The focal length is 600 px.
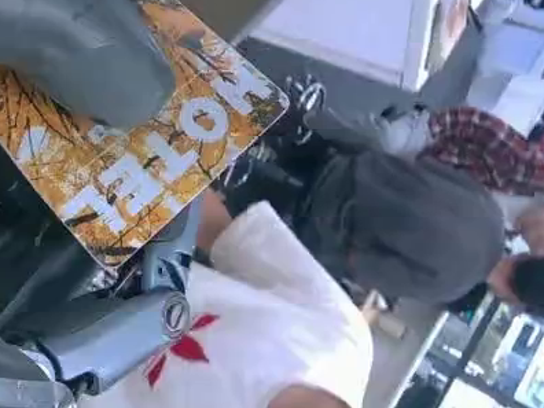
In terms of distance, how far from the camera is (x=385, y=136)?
2.658 meters

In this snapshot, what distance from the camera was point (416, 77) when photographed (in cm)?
64.6

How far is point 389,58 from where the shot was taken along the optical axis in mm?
644

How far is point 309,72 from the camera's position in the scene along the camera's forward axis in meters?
3.004

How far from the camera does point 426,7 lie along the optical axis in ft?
1.885
